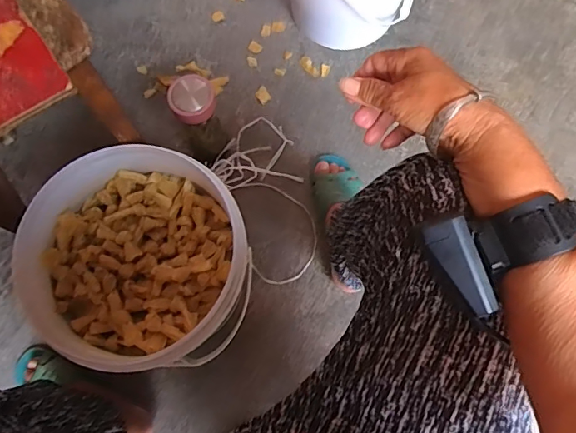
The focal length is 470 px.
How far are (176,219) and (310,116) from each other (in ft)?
1.174

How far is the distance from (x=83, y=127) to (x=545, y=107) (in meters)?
0.840

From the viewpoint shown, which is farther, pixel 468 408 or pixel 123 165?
pixel 123 165

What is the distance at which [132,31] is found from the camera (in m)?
0.899

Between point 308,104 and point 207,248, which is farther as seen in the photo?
point 308,104

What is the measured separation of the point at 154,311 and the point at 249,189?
312mm

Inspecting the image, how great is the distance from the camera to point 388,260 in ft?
1.244

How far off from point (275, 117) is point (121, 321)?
0.461 metres

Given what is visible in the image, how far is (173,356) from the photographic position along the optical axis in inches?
20.30

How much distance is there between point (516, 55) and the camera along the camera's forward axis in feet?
2.911

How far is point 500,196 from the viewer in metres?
0.300

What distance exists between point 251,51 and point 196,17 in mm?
136

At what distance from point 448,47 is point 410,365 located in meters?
0.715

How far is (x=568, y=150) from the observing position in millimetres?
837

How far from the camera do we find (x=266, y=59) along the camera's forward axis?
34.80 inches

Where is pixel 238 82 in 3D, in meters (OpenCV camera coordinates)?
(-0.093, -0.250, 0.866)

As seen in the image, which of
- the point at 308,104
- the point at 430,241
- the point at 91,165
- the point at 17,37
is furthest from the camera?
the point at 308,104

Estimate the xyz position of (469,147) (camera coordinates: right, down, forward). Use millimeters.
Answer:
(124, -47, 323)

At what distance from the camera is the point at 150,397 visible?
0.702 meters

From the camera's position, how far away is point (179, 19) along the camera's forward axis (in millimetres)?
907

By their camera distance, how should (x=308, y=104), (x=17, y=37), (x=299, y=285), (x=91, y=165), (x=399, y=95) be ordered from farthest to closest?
(x=308, y=104)
(x=299, y=285)
(x=91, y=165)
(x=17, y=37)
(x=399, y=95)

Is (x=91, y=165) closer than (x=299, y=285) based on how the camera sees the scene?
Yes

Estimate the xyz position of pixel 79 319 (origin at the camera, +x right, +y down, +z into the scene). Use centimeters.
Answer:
(-25.5, 12.5, 56.7)
